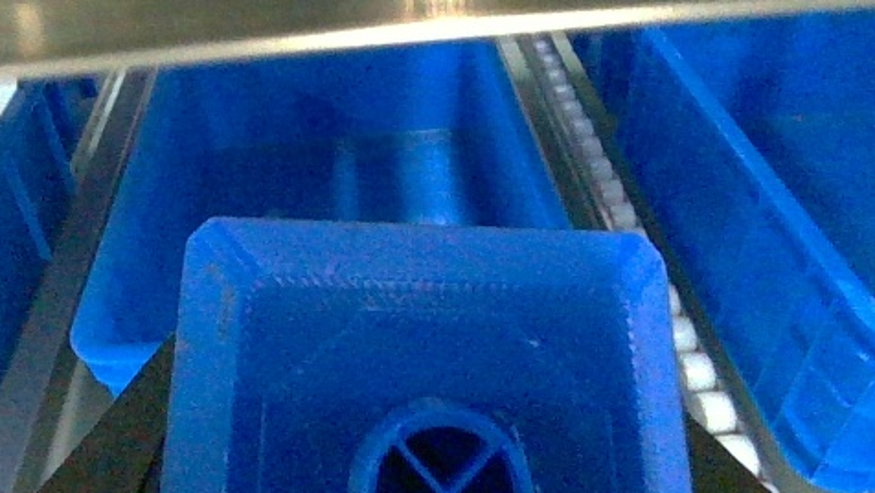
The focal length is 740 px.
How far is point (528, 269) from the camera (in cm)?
6.5
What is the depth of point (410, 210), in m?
0.790
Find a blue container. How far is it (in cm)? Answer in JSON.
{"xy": [405, 400], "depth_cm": 6.3}
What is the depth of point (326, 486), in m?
0.061
